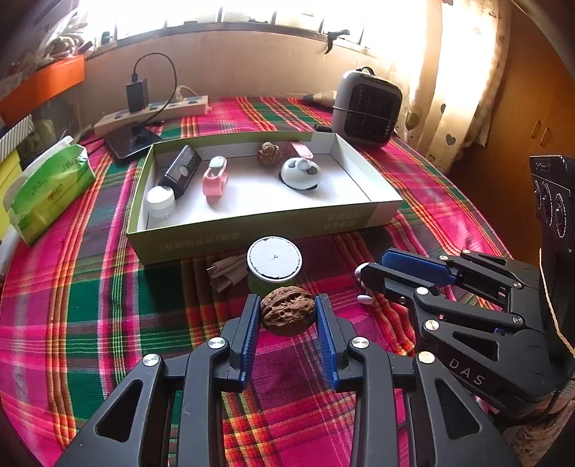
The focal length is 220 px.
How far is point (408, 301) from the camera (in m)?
0.111
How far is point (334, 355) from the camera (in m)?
0.073
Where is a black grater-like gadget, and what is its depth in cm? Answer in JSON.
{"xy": [182, 171], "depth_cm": 19.3}
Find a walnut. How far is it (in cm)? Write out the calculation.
Pixel: (286, 313)
Opposite edges: (287, 286), (288, 336)
Apparent span = √((288 − 287)² + (336 − 286)²) = 50 px
Actual span ≈ 2.6 cm
Distance = focal length × actual span ÷ apparent span = 220 × 2.6 ÷ 50 = 11.4 cm
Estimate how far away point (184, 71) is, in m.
0.385
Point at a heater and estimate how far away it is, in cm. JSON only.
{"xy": [367, 108], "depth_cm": 29.5}
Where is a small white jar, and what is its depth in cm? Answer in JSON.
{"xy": [161, 202], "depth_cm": 16.5}
